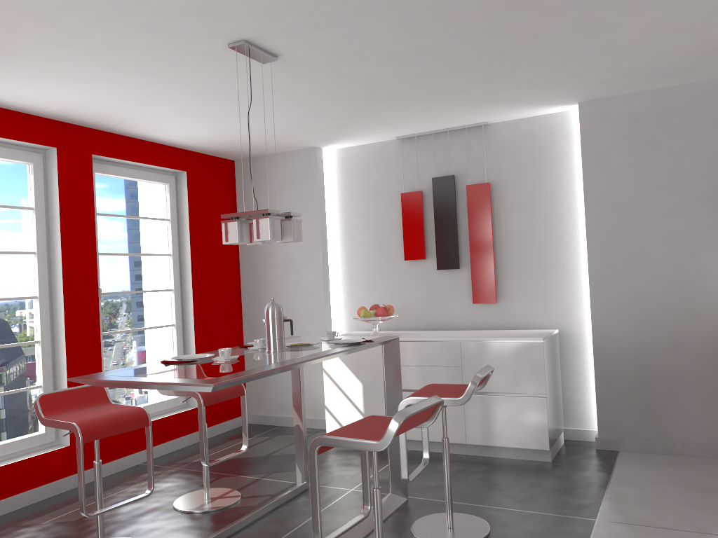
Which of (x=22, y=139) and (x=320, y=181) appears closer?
(x=22, y=139)

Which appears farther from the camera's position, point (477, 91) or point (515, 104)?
point (515, 104)

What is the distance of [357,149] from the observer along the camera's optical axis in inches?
227

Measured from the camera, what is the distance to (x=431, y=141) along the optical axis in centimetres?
543

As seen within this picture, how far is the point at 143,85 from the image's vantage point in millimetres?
3761

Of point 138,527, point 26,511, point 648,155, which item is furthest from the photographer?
point 648,155

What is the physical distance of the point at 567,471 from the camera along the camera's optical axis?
4.15 metres

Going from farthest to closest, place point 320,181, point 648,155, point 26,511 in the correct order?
point 320,181 → point 648,155 → point 26,511

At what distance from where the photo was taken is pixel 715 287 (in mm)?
4268

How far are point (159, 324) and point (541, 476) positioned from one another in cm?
329

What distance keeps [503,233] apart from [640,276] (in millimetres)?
1120

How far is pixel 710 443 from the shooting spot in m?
4.29

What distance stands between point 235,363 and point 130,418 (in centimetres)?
76

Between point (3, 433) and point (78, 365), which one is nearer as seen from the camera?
point (3, 433)

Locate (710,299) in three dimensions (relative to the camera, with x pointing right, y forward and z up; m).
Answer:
(2.42, 4.28, -0.21)

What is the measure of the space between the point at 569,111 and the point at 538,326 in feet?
5.66

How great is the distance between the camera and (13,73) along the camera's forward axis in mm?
3455

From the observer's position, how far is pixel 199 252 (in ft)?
18.5

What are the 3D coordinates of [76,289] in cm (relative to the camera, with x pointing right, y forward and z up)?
(-203, 448, -15)

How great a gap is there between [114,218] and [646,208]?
4.05m

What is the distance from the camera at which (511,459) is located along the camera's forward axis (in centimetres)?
448

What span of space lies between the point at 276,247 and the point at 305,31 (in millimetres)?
3061

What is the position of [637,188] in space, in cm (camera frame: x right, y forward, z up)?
(201, 449, 58)
